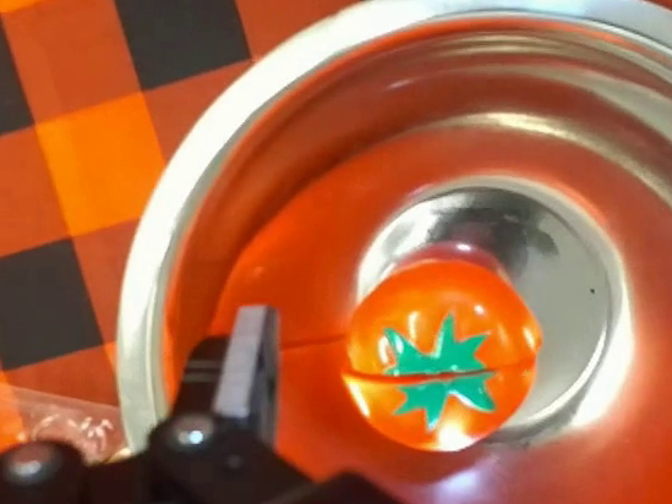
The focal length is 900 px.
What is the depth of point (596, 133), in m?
0.258
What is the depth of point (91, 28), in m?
0.307
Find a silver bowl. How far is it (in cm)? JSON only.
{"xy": [515, 119], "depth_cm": 26.4}
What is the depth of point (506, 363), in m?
0.268
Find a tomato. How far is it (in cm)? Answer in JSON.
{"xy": [444, 333], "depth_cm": 26.9}
